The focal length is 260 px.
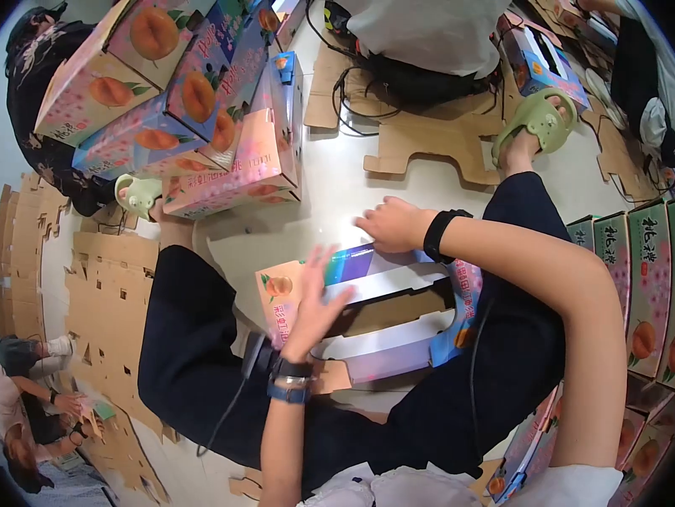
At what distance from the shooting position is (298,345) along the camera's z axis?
1.055ft

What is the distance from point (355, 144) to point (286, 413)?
1.829ft

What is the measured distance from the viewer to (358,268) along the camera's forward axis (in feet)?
1.457

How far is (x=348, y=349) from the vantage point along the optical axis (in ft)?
1.418

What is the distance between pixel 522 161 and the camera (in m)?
0.382

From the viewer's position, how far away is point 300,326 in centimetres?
33.0

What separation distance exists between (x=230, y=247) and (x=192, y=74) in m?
0.419

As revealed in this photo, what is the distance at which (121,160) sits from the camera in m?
0.253

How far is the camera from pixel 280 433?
0.285m

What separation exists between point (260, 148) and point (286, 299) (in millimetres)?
259

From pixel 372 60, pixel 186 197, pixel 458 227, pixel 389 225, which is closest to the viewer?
pixel 458 227

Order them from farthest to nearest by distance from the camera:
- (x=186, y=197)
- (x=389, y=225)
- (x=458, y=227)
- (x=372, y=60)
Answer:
(x=372, y=60) > (x=186, y=197) > (x=389, y=225) > (x=458, y=227)

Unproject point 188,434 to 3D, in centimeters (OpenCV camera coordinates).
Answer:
(-21.6, 26.8, 26.3)

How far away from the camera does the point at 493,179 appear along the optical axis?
1.583 ft

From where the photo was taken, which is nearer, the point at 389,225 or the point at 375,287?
the point at 389,225

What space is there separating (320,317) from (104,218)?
91.7 cm

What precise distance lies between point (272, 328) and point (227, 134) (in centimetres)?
34.5

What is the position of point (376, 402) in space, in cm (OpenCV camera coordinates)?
(8.6, 31.8, 48.6)

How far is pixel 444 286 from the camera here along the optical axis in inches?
19.56

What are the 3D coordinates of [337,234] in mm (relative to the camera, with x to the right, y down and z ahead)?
(0, -38, 525)

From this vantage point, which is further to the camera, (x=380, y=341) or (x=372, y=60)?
(x=372, y=60)

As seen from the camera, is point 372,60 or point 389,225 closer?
point 389,225

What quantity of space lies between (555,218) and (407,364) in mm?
351
